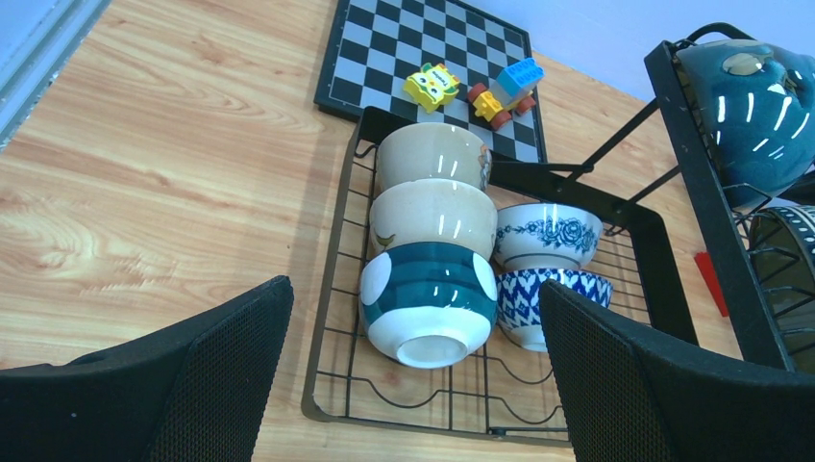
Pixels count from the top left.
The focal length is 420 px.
With respect to the fingers, the blue-banded bowl at pixel (519, 283) is located on the right.
To be level with the blue-banded bowl at pixel (519, 283), the gripper must still advance 12.1cm.
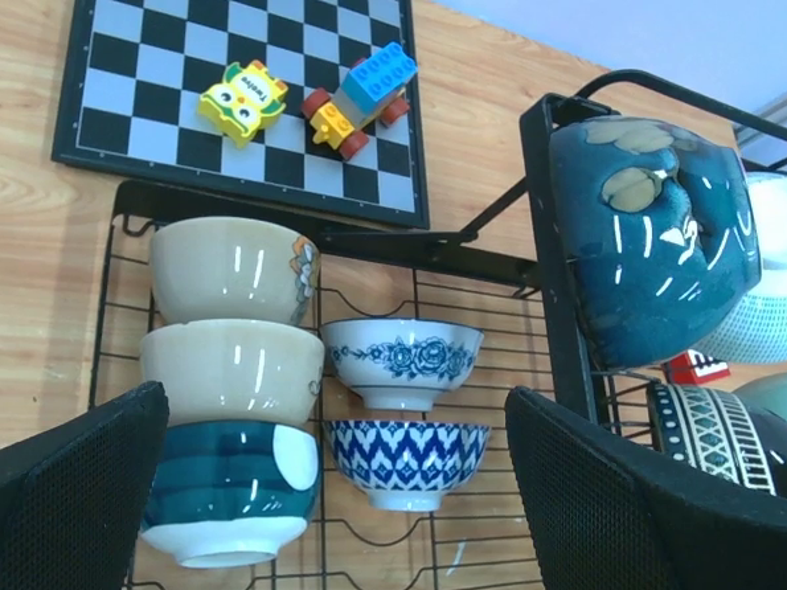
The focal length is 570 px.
With respect to the fingers, the yellow toy block at pixel (241, 105) is located on the left.
To be level with the blue-banded bowl at pixel (405, 459), the gripper must still advance 8.1cm.
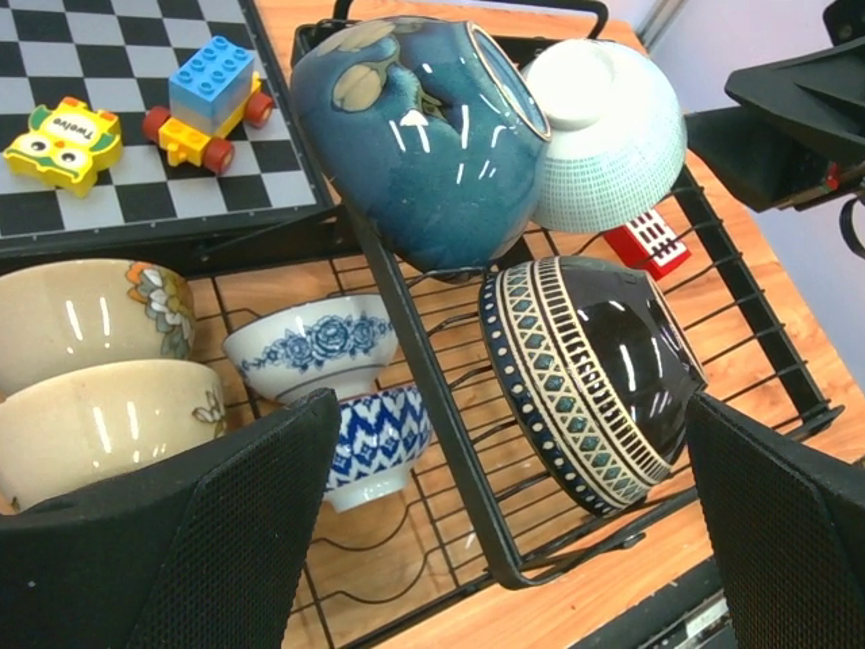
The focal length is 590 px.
With respect to the fingers, the yellow toy block at pixel (69, 148) is located on the left.
To be level with the yellow toy block at pixel (69, 148), the gripper must still advance 27.8cm.
